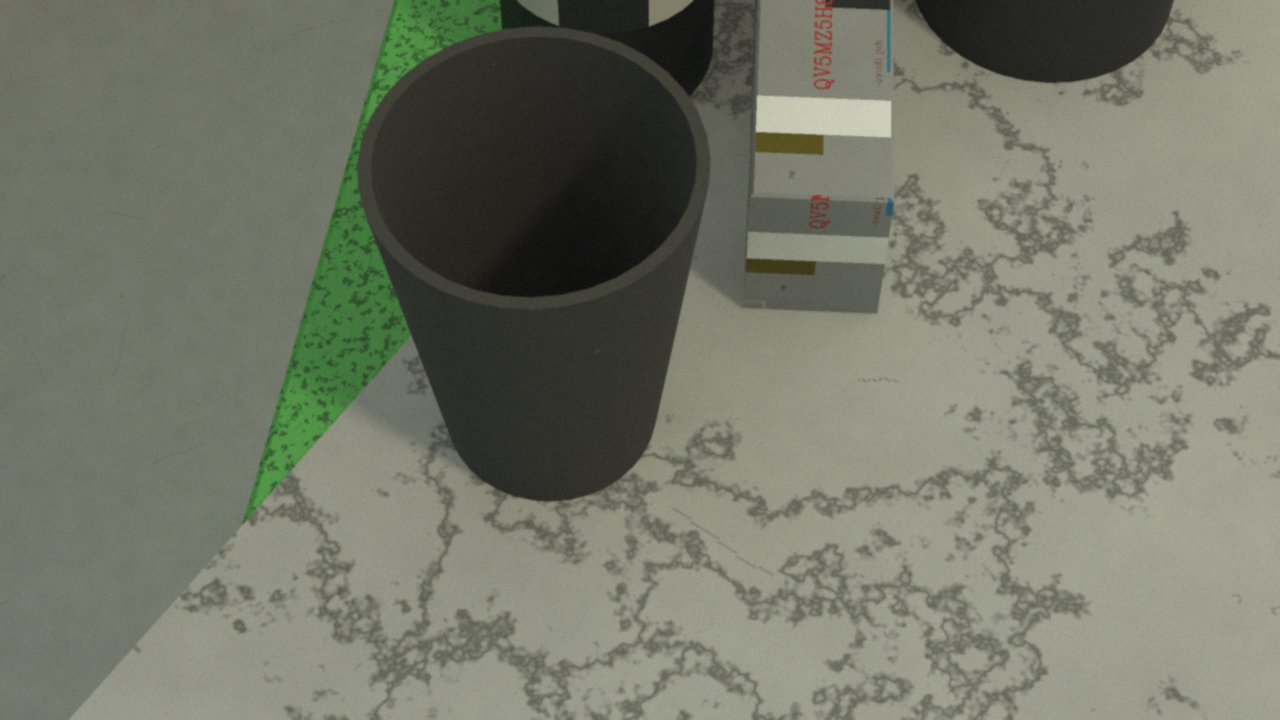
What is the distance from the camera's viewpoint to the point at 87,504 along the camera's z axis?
1.306m

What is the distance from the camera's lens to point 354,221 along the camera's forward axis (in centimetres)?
62.1

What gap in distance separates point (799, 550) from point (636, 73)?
12.9 centimetres

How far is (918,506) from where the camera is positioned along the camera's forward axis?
572 millimetres

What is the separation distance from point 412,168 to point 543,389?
0.061m

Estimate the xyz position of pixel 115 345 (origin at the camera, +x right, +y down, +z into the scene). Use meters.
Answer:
(-0.313, -0.009, 1.363)

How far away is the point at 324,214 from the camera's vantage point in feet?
4.640

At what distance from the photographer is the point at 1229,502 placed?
572mm

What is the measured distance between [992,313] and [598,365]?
13.9 cm

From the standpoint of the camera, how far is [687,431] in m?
0.584

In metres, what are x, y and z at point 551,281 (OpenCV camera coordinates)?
(-0.023, -0.020, 0.584)

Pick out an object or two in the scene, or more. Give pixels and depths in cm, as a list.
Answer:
- cup [539,215]: 56.5 cm

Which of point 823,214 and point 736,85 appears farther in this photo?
point 736,85

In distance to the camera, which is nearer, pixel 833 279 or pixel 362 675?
pixel 362 675

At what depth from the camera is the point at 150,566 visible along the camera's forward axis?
4.214 feet

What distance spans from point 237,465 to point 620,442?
79.8 centimetres

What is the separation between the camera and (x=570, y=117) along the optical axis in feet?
1.763

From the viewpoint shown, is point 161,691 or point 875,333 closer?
point 161,691
